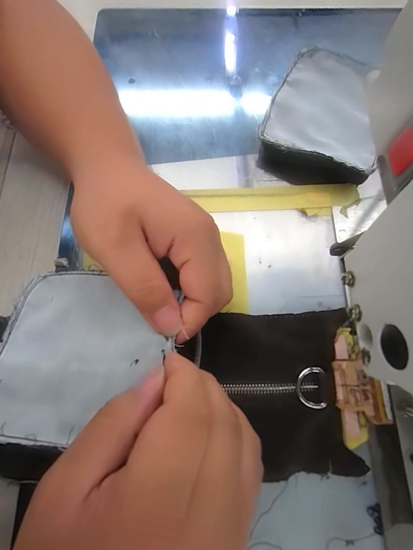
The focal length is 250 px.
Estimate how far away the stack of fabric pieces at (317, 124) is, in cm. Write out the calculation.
Edge pixels: (317, 48), (317, 184)
Actual span ≈ 13.9 cm
Span in pixels = 184 − 48 = 136 px
Depth = focal length × actual span ÷ span in pixels = 250 × 13.9 ÷ 136 = 25.6 cm
